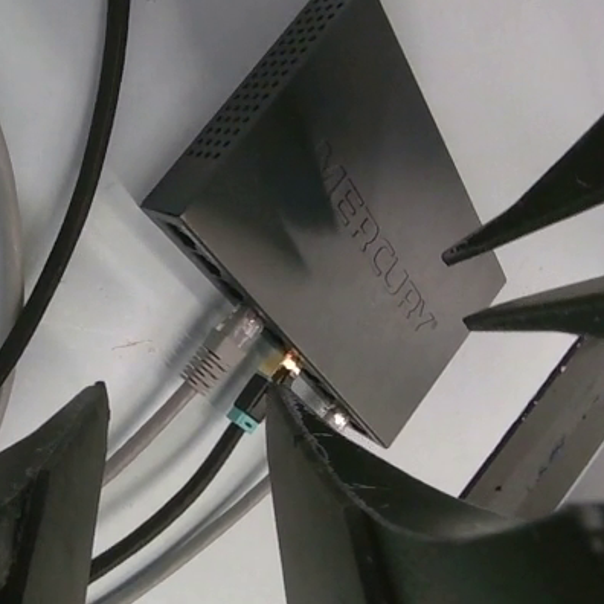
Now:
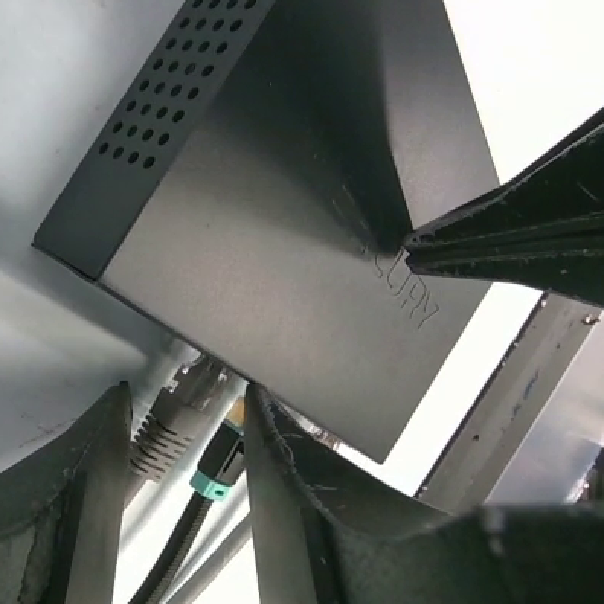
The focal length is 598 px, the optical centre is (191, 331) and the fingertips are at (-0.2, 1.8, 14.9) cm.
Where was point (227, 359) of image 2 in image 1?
[261, 307]
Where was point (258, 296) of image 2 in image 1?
[283, 264]
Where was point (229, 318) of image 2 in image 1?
[262, 273]
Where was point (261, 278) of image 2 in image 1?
[286, 251]
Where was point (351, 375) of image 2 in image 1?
[359, 357]
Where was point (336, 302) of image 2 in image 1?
[343, 287]
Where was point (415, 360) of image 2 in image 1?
[414, 358]
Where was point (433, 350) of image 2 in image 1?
[430, 354]
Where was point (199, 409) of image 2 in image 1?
[238, 344]
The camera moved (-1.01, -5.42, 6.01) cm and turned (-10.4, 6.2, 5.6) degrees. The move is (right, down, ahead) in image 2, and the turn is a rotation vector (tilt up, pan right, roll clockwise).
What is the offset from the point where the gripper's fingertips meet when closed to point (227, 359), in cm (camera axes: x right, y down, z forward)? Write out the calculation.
Same point in image 1: (261, 307)
Lens distortion: small
Without the rotation = (261, 307) rotated by (10.4, -6.2, -5.6) degrees = (189, 193)
Shift in y = 193 − 359 = -166 px
Pixels from centre = 193 − 331 = -138 px
Depth = (focal length × move down − pixels from centre × move ahead) ÷ shift = (598 × (-5.42) − (-138) × 6.01) ÷ (-166) = (-3241.16 − (-829.38)) ÷ (-166) = -2411.78 ÷ (-166) = 14.5 cm
Right of the camera = (x − centre x) × depth ÷ focal length = (227 − 191) × 14.5 ÷ 598 = 0.9 cm
Down from the camera = (y − centre y) × depth ÷ focal length = (359 − 331) × 14.5 ÷ 598 = 0.7 cm
From the fingertips = (right, down, depth) − fingertips = (0.9, 0.7, 14.5) − (-0.2, 1.8, 14.9) = (1.1, -1.1, -0.4) cm
Between the fingers? maybe
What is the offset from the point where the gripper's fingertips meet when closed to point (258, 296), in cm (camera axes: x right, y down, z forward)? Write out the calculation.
Same point in image 1: (283, 264)
Lens distortion: small
Without the rotation = (283, 264) rotated by (10.4, -6.2, -5.6) degrees = (207, 146)
Shift in y = 146 − 296 = -150 px
Pixels from centre = 146 − 331 = -185 px
Depth = (focal length × move down − pixels from centre × move ahead) ÷ shift = (598 × (-5.42) − (-185) × 6.01) ÷ (-150) = (-3241.16 − (-1111.85)) ÷ (-150) = -2129.31 ÷ (-150) = 14.2 cm
Right of the camera = (x − centre x) × depth ÷ focal length = (258 − 191) × 14.2 ÷ 598 = 1.6 cm
Down from the camera = (y − centre y) × depth ÷ focal length = (296 − 331) × 14.2 ÷ 598 = -0.8 cm
From the fingertips = (right, down, depth) − fingertips = (1.6, -0.8, 14.2) − (-0.2, 1.8, 14.9) = (1.8, -2.6, -0.7) cm
Between the fingers? no
